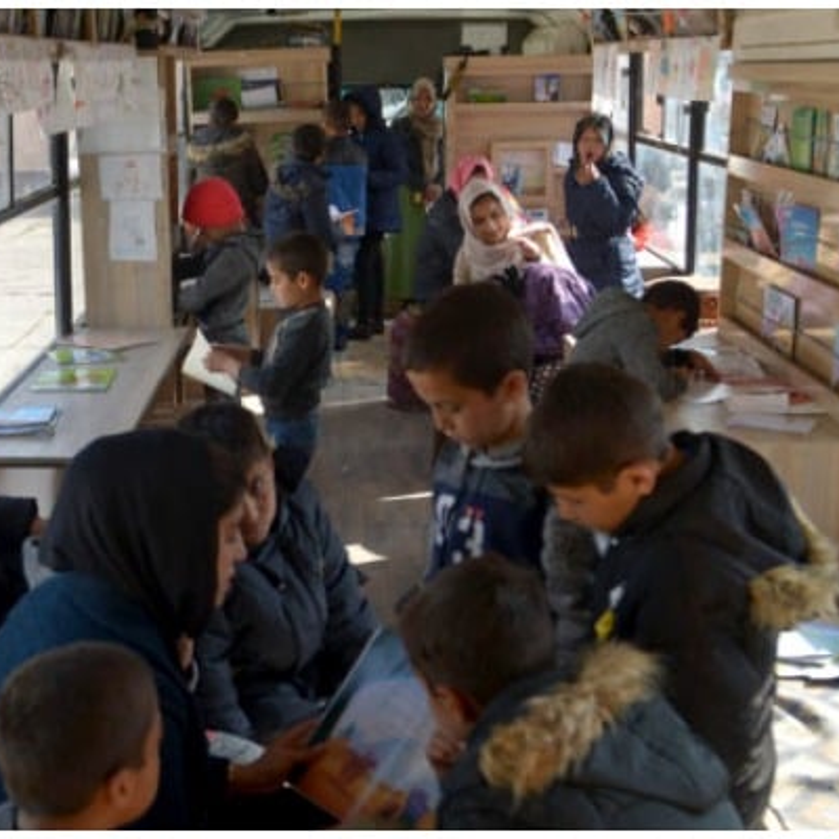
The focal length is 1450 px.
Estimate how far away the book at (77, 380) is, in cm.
507.8
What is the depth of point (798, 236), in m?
5.172
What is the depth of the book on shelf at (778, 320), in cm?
541.8
